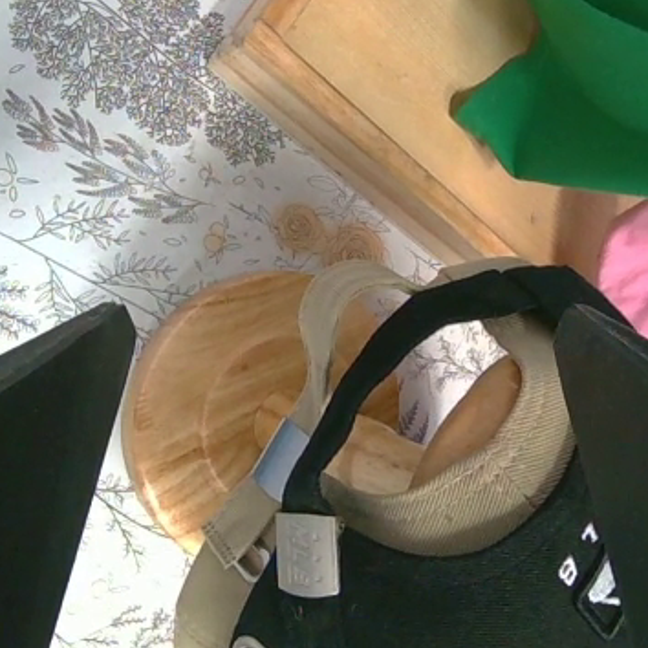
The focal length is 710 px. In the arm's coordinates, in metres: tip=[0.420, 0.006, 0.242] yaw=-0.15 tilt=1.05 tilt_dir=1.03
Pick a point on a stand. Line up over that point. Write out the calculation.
Stand: at (209, 398)
Going straight down, the gripper lands at: (83, 292)
Error right in the image ≈ 0.054 m
Error up in the image ≈ -0.051 m
Image right, in the arm's axes = (cos(yaw), sin(yaw)) = (cos(-0.15), sin(-0.15)) = (0.989, -0.149)
Image up, in the arm's axes = (-sin(yaw), cos(yaw)) = (0.149, 0.989)
Move = error right · image right + error up · image up = 0.054 · (0.989, -0.149) + (-0.051) · (0.149, 0.989) = (0.046, -0.058) m
Goal = tip + move = (0.420, 0.006) + (0.046, -0.058) = (0.466, -0.052) m
Distance to move = √(0.046² + (-0.058)²) = 0.074 m
Lined up to begin with (within 0.02 m)? 0.074 ≥ 0.02, so no
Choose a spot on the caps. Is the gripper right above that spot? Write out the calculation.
Caps: at (346, 388)
Going straight down, the gripper lands at: (83, 292)
Error right in the image ≈ 0.021 m
Error up in the image ≈ -0.020 m
Image right, in the arm's axes = (cos(yaw), sin(yaw)) = (cos(-0.15), sin(-0.15)) = (0.989, -0.149)
Image up, in the arm's axes = (-sin(yaw), cos(yaw)) = (0.149, 0.989)
Move = error right · image right + error up · image up = 0.021 · (0.989, -0.149) + (-0.020) · (0.149, 0.989) = (0.018, -0.023) m
Goal = tip + move = (0.420, 0.006) + (0.018, -0.023) = (0.438, -0.017) m
Distance to move = √(0.018² + (-0.023)²) = 0.029 m
Lined up (within 0.02 m)? 0.029 ≥ 0.02, so no
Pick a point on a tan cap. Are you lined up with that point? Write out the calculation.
Tan cap: at (502, 489)
Going straight down, the gripper lands at: (83, 292)
Error right in the image ≈ 0.050 m
Error up in the image ≈ -0.044 m
Image right, in the arm's axes = (cos(yaw), sin(yaw)) = (cos(-0.15), sin(-0.15)) = (0.989, -0.149)
Image up, in the arm's axes = (-sin(yaw), cos(yaw)) = (0.149, 0.989)
Move = error right · image right + error up · image up = 0.050 · (0.989, -0.149) + (-0.044) · (0.149, 0.989) = (0.043, -0.051) m
Goal = tip + move = (0.420, 0.006) + (0.043, -0.051) = (0.463, -0.045) m
Distance to move = √(0.043² + (-0.051)²) = 0.067 m
Lined up (within 0.02 m)? 0.067 ≥ 0.02, so no
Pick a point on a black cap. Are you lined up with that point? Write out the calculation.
Black cap: at (465, 590)
Going straight down, the gripper lands at: (83, 292)
Error right in the image ≈ 0.038 m
Error up in the image ≈ -0.067 m
Image right, in the arm's axes = (cos(yaw), sin(yaw)) = (cos(-0.15), sin(-0.15)) = (0.989, -0.149)
Image up, in the arm's axes = (-sin(yaw), cos(yaw)) = (0.149, 0.989)
Move = error right · image right + error up · image up = 0.038 · (0.989, -0.149) + (-0.067) · (0.149, 0.989) = (0.028, -0.072) m
Goal = tip + move = (0.420, 0.006) + (0.028, -0.072) = (0.448, -0.066) m
Distance to move = √(0.028² + (-0.072)²) = 0.077 m
Lined up (within 0.02 m)? 0.077 ≥ 0.02, so no
